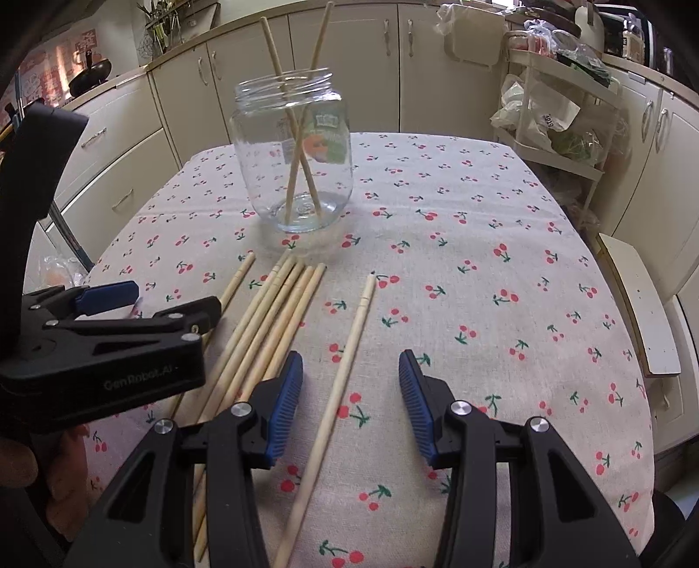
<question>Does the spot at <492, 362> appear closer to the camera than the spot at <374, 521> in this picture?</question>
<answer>No</answer>
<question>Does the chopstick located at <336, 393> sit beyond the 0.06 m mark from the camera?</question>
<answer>Yes</answer>
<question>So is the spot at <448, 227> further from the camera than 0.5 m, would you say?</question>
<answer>No</answer>
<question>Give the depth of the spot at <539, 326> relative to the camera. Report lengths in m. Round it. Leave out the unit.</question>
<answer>0.13</answer>
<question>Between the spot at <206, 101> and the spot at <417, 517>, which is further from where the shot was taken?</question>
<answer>spot at <206, 101></answer>
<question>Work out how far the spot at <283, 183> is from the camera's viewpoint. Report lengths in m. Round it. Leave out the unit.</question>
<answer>0.17</answer>
